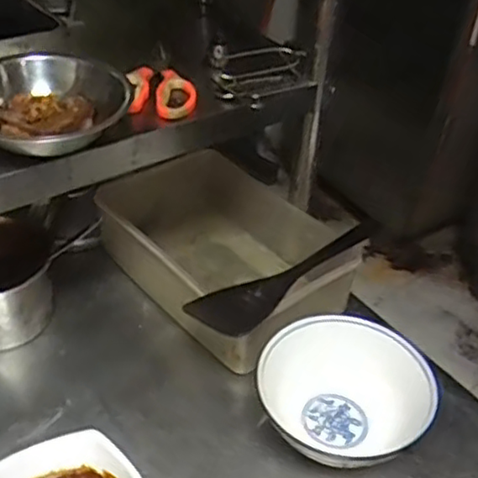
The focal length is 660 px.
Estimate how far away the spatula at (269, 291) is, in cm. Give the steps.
Edges: (184, 313), (375, 225)
Real size ≈ 26.1 cm
Size in the image = √((375 − 184)² + (313 − 225)²) = 210 px
Distance from the camera = focal length × real size / size in the image = 660 × 26.1 / 210 = 82.0 cm
